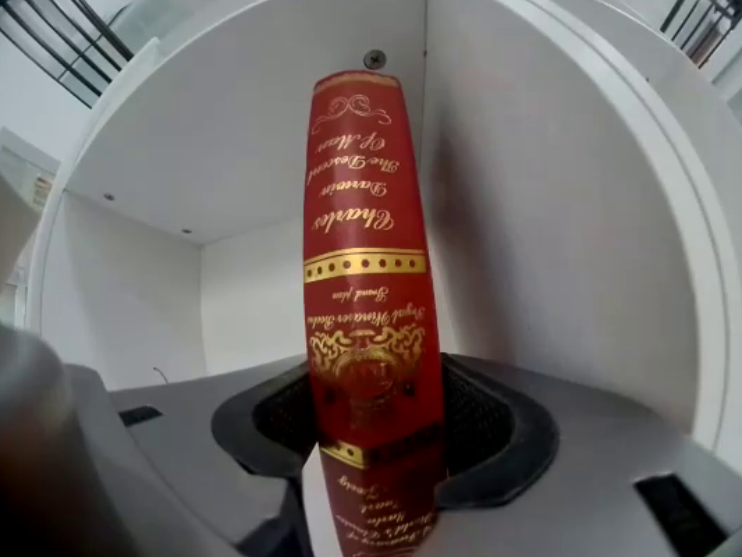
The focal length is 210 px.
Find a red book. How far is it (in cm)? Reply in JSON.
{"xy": [372, 340], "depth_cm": 6.4}
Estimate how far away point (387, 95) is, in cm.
8.5
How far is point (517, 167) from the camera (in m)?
0.067
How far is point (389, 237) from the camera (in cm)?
7.2
